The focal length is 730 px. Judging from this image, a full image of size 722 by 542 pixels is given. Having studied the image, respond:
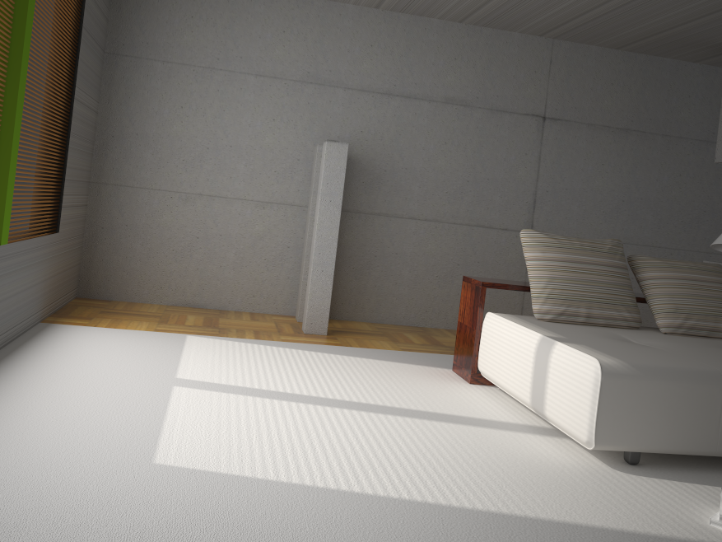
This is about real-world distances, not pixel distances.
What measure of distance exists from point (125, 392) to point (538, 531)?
7.45 feet

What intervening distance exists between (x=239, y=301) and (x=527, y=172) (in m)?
3.25

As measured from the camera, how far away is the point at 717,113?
7.92m

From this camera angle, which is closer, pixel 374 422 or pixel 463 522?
pixel 463 522

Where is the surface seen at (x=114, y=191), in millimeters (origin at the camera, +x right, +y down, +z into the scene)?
(-2323, -751, 6839)

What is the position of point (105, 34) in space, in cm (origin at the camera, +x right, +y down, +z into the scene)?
(-238, -220, 663)

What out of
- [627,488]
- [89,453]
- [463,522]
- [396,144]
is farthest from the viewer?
[396,144]

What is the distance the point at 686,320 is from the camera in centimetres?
492

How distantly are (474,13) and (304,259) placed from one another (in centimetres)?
290

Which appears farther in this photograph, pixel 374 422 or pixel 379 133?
pixel 379 133

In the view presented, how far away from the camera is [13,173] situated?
432cm

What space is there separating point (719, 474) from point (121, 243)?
531 cm

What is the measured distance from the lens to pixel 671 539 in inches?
112

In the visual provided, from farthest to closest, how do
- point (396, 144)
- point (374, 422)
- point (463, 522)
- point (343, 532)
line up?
point (396, 144) → point (374, 422) → point (463, 522) → point (343, 532)

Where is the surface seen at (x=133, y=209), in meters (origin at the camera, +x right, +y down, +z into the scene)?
(-2.15, -0.58, 6.89)

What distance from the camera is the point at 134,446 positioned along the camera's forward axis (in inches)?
125

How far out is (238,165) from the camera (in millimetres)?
7022

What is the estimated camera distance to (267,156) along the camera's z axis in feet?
23.2

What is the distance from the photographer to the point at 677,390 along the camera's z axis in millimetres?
3623

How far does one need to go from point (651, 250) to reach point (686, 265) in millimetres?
2806

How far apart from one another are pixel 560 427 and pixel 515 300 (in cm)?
387

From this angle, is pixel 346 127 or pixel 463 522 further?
pixel 346 127

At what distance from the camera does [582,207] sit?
773 centimetres
